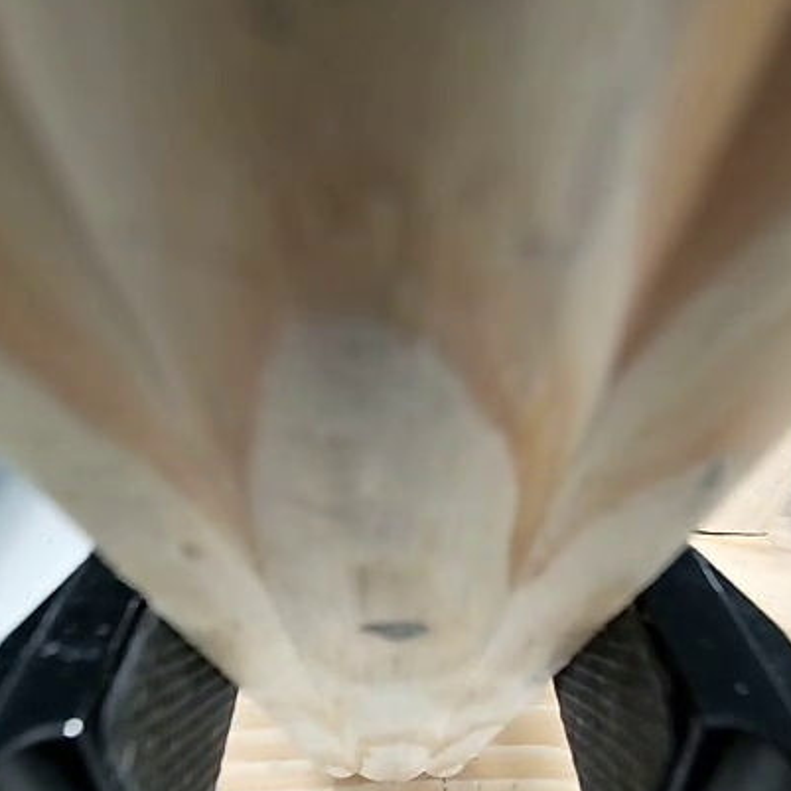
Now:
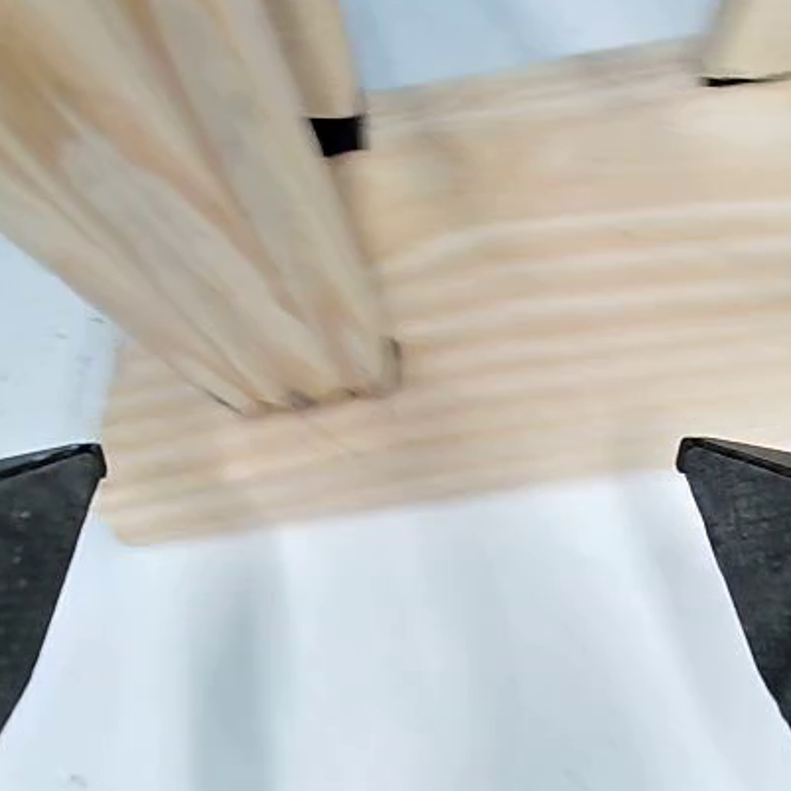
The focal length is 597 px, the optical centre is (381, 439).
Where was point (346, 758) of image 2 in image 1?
out of view
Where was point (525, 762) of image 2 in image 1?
out of view
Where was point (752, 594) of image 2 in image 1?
on the gripper
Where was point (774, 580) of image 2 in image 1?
on the gripper
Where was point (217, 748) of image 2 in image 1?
out of view
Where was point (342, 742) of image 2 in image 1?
out of view
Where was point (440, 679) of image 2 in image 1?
out of view
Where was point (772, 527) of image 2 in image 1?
on the gripper
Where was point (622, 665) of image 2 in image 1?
out of view
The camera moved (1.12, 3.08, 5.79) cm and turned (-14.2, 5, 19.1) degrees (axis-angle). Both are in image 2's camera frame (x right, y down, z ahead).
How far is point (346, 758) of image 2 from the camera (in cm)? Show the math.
Same point in image 1: out of view, so can't triangulate
Depth by eye ≈ 12.4 cm
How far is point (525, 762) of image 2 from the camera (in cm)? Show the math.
Same point in image 1: out of view, so can't triangulate
Depth by eye ≈ 12.0 cm
